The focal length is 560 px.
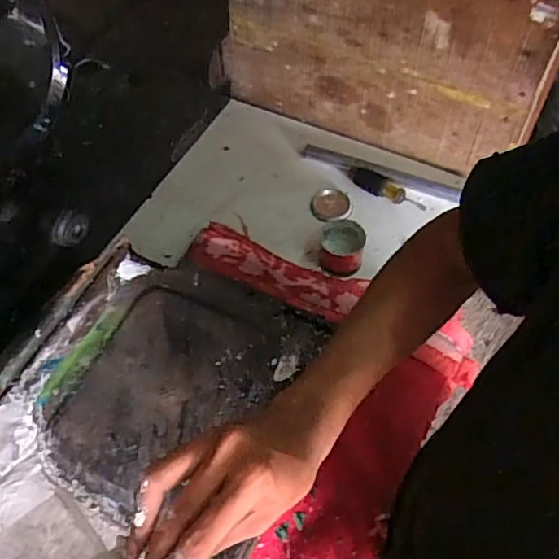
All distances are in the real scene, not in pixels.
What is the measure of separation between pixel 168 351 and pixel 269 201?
1.132 ft

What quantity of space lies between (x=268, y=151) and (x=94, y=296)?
0.430 meters

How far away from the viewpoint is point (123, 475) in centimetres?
67.7

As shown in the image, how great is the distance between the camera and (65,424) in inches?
27.73

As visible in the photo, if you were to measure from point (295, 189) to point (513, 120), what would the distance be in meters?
0.371

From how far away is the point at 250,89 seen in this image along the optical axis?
1067 mm

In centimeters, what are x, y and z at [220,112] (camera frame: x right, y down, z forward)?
(-11.4, -32.6, 109.5)

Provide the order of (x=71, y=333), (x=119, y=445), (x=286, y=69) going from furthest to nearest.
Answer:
1. (x=286, y=69)
2. (x=71, y=333)
3. (x=119, y=445)

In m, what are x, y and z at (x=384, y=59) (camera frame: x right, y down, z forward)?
(0.170, -0.355, 0.894)

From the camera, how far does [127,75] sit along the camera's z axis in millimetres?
960

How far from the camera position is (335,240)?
0.892m

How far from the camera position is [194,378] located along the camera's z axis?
0.739 metres

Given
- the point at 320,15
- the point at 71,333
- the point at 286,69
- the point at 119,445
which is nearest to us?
the point at 119,445

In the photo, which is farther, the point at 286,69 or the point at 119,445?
the point at 286,69

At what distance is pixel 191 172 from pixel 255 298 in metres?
0.328

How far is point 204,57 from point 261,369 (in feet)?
1.948

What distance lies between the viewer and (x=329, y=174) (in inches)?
39.61

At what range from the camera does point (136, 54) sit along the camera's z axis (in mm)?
948

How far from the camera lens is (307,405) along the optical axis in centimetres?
39.9

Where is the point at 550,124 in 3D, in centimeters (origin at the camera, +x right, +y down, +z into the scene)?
(75.7, -43.2, 153.6)

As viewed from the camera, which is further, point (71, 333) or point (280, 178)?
point (280, 178)

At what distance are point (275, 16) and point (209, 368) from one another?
0.588 m

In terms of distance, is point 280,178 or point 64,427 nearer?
point 64,427
